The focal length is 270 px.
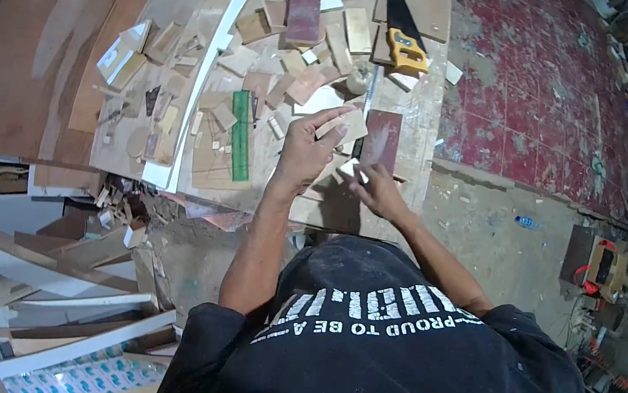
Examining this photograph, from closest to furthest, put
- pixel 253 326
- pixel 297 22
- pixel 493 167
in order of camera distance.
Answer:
pixel 253 326 → pixel 297 22 → pixel 493 167

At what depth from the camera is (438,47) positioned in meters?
0.695

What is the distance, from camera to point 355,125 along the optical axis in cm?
38.1

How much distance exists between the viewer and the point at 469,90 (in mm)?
1267

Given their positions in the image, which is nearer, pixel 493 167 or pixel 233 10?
pixel 233 10

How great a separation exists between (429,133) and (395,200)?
322 millimetres

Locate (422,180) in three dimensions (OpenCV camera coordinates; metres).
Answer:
(0.305, -0.045, 0.720)

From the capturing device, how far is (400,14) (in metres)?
0.672

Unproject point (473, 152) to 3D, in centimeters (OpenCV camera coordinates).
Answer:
(88.3, -24.7, 130.4)

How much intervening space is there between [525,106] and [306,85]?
60.50 inches

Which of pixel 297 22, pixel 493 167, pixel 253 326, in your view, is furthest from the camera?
pixel 493 167

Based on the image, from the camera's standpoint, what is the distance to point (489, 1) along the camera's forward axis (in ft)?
4.005

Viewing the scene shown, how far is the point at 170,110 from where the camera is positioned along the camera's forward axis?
2.225ft

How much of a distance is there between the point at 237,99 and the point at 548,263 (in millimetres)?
2295

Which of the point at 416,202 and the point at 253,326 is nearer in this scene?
the point at 253,326

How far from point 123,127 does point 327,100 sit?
26.96 inches

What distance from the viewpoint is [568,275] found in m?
1.495

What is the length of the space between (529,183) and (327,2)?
5.182 feet

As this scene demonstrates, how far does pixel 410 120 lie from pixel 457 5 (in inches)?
50.47

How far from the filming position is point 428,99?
71.3 cm

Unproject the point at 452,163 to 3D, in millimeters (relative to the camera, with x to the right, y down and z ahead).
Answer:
(750, -181, 1322)

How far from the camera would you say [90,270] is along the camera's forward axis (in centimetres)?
116.0

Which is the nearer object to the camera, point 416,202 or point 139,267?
point 416,202
